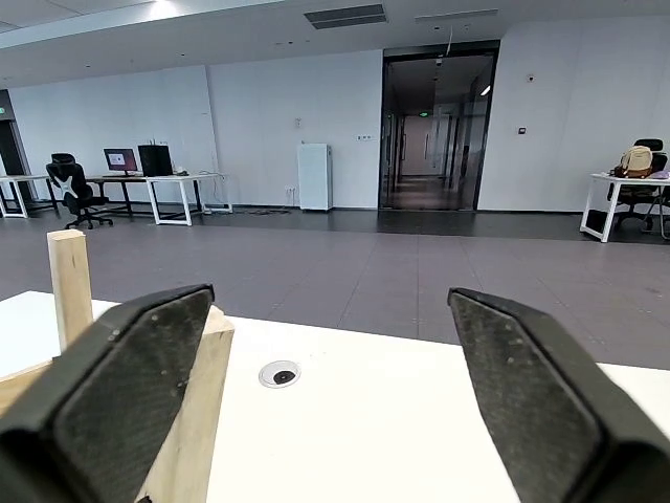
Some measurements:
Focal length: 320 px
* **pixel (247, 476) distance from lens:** 11.8 inches
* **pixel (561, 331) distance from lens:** 2.6 inches
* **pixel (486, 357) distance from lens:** 3.1 inches
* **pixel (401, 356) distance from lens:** 18.3 inches
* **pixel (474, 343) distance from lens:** 3.4 inches
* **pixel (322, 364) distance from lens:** 17.8 inches
